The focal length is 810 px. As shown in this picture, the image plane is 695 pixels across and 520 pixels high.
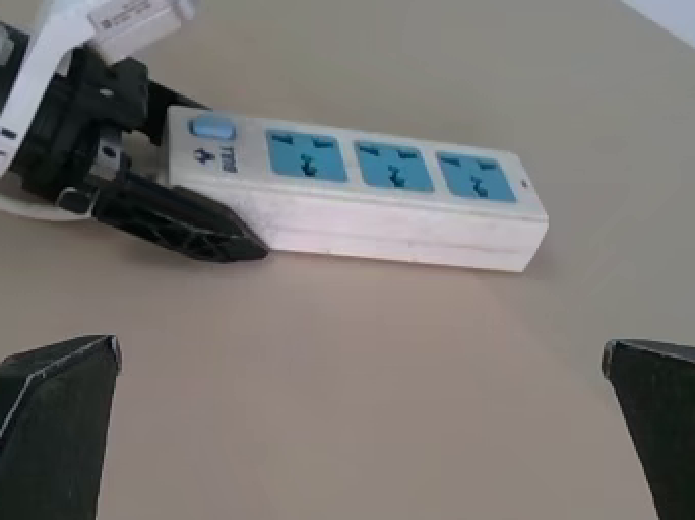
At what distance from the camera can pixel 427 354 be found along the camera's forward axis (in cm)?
34.6

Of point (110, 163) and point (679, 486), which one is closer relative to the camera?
point (679, 486)

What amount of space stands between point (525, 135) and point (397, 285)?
0.156m

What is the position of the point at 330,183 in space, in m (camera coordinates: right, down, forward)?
(-0.008, -0.033, 0.347)

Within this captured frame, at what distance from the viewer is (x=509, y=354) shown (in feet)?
1.183

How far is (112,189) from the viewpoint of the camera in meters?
0.302

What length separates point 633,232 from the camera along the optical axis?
444mm

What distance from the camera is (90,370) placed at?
0.091 meters

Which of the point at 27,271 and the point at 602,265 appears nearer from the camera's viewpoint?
the point at 27,271

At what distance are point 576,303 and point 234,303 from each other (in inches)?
6.68

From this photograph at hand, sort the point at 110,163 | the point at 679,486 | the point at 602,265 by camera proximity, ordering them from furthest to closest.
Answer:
the point at 602,265 → the point at 110,163 → the point at 679,486

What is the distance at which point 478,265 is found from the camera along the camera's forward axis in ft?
1.272

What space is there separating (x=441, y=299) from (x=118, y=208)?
151 millimetres

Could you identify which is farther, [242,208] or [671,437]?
[242,208]

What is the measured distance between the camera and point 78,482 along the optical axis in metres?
0.086

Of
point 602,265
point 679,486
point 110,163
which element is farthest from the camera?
point 602,265

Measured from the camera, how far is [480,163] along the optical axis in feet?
1.289

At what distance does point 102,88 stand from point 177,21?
37mm

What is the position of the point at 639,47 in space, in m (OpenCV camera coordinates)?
(0.215, -0.157, 0.613)

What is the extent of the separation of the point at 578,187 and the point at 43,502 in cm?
41.9

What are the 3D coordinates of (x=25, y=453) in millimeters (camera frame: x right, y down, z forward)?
(-29, 17, 70)

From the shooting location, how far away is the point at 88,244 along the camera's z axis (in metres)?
0.331

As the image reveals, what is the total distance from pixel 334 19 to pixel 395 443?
300 mm
